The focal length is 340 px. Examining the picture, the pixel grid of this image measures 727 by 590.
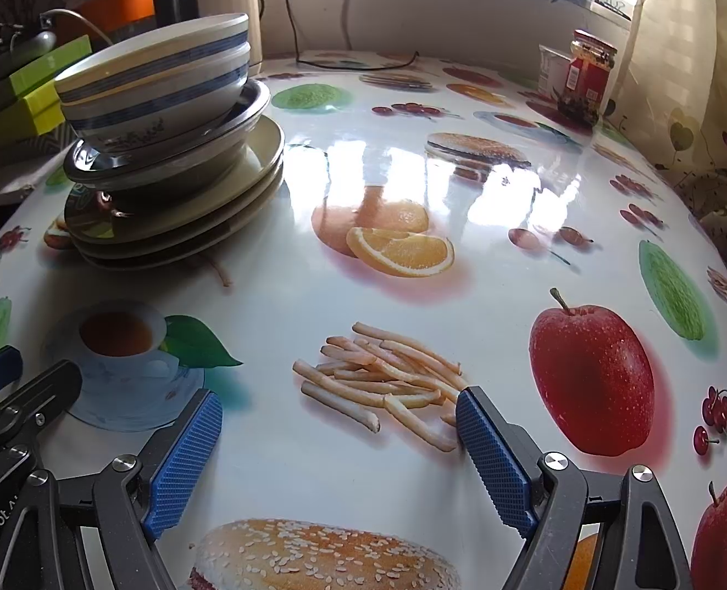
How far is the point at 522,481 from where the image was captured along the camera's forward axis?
66 millimetres

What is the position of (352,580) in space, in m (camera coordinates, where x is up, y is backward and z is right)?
(-0.091, -0.079, -0.001)

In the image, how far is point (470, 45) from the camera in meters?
0.490

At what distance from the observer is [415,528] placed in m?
0.092

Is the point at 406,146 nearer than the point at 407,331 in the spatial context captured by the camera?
No

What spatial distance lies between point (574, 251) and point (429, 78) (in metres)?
0.349

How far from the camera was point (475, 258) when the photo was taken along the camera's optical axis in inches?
6.69

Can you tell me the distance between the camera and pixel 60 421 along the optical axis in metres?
0.098

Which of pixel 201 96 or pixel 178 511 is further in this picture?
pixel 201 96

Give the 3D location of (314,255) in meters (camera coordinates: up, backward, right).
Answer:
(0.020, -0.165, -0.024)

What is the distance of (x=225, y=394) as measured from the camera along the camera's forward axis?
11.8 centimetres

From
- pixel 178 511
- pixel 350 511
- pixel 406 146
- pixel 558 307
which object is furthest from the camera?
pixel 406 146

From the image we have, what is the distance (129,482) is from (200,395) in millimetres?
45

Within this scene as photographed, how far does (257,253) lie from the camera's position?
16.5 cm

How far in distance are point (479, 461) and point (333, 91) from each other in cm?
37.0

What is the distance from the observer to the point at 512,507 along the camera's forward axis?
2.62 inches

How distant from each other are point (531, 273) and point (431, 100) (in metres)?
0.257

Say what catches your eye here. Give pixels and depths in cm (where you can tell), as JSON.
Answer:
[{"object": "plates", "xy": [193, 213], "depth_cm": 13.8}, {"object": "striped bowls", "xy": [161, 76], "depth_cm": 9.9}, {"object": "red-lidded jar", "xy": [587, 76]}, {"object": "steel bowl", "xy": [172, 158], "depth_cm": 12.0}, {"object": "white tub", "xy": [554, 67], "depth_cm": 36.4}]
